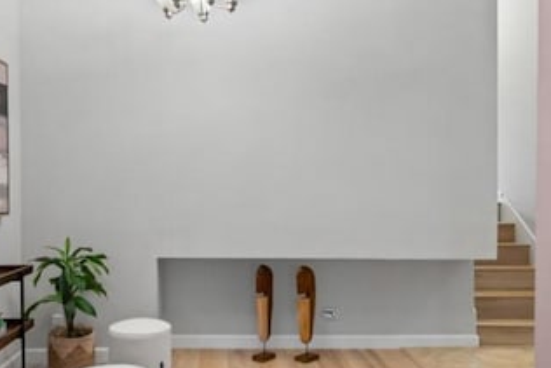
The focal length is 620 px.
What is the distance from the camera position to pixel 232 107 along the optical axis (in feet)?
14.6

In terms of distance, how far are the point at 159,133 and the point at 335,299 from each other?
187 cm

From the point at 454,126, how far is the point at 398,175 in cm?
54

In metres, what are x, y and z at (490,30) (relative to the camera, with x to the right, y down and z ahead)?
(1.55, -1.12, 4.66)

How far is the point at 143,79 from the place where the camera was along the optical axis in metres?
4.37

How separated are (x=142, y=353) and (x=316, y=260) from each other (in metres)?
1.78

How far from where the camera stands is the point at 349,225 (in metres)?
4.59

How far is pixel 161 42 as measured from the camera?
4374 mm

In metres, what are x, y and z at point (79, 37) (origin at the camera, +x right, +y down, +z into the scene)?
(-1.42, -1.06, 4.31)

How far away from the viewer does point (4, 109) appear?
12.5ft

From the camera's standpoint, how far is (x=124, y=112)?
14.3ft

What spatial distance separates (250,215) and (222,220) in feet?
0.68

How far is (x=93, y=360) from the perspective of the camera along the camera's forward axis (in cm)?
407

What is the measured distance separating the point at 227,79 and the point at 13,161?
163 cm

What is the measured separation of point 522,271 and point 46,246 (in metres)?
3.89

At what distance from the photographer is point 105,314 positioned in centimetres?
440

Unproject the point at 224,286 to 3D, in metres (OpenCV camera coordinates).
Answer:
(-0.41, 0.79, 4.76)

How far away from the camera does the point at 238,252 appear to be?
4.51m
